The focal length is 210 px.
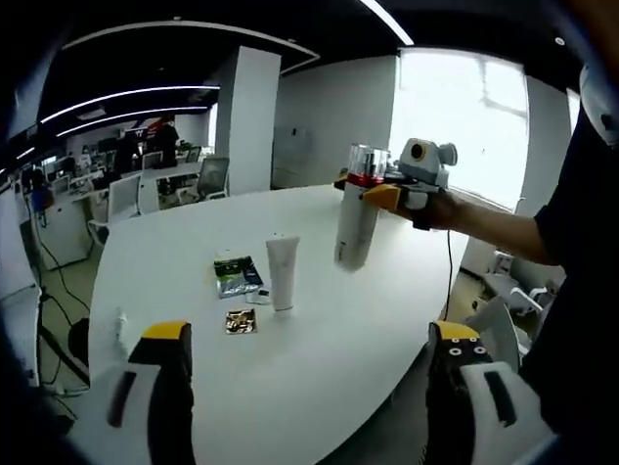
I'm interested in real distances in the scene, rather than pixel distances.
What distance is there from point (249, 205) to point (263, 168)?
2201 mm

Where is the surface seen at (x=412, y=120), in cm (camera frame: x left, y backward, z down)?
(-125.6, -203.4, -136.8)

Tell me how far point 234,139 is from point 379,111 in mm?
2021

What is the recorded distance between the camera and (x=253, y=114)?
8.359 feet

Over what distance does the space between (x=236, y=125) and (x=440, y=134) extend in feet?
8.659

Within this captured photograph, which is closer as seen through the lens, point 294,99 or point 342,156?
point 342,156

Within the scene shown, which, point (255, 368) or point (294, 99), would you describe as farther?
point (294, 99)

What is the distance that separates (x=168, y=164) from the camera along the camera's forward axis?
2482 mm

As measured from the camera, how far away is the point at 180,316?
0.361m

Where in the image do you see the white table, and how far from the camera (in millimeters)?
(318, 389), 266 millimeters

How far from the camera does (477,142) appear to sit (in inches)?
60.13

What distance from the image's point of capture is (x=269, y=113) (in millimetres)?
2695

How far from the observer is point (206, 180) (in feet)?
6.794

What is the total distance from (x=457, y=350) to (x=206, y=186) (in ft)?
7.907

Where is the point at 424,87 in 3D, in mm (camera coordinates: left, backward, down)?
(-1394, -1745, -1757)

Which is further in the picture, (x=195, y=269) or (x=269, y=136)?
(x=269, y=136)

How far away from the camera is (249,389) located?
0.252 metres

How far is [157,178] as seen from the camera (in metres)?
1.779
